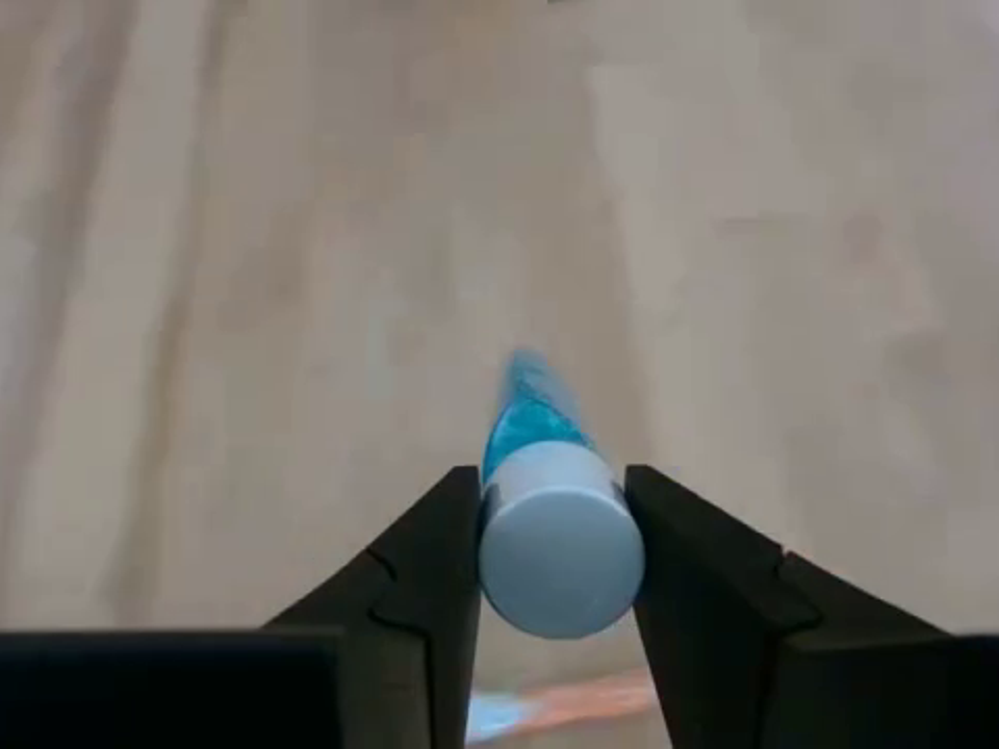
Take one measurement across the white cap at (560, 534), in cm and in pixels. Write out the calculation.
True span ≈ 2.7 cm
Edge pixels: (560, 442), (560, 637)
Apparent span = 637 - 442 = 195 px
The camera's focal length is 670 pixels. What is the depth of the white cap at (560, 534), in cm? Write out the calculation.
Depth = focal length * true span / apparent span = 670 * 2.7 / 195 = 9.3 cm
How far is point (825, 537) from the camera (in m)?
0.246
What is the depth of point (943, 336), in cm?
28.5
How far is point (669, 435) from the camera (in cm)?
26.1
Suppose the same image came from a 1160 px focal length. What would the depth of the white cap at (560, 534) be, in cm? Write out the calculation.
Depth = focal length * true span / apparent span = 1160 * 2.7 / 195 = 16.1 cm
